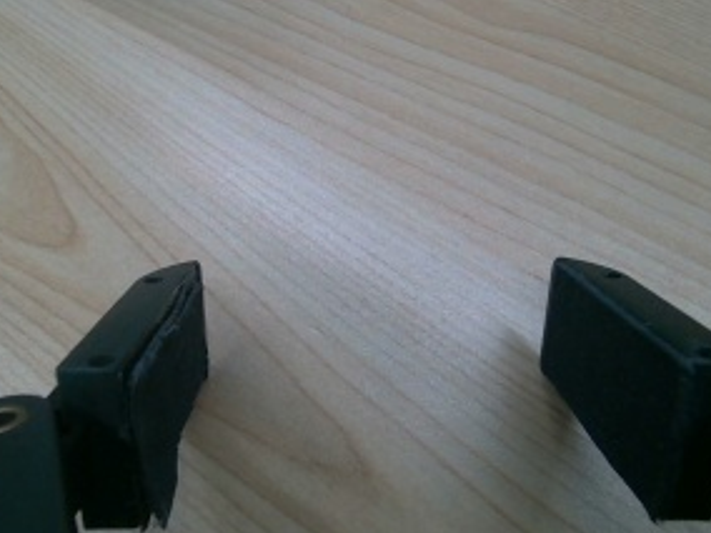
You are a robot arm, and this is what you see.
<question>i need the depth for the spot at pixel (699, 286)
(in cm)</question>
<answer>12.2 centimeters</answer>
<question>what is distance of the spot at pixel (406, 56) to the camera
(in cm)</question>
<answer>15.3 centimeters</answer>
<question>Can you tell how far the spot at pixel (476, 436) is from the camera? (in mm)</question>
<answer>104 millimeters</answer>
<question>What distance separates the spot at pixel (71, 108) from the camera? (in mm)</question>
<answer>139 millimeters</answer>
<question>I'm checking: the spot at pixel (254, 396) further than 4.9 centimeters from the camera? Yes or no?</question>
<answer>yes</answer>
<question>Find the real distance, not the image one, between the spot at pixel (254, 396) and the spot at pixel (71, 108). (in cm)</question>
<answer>9.3 centimeters</answer>
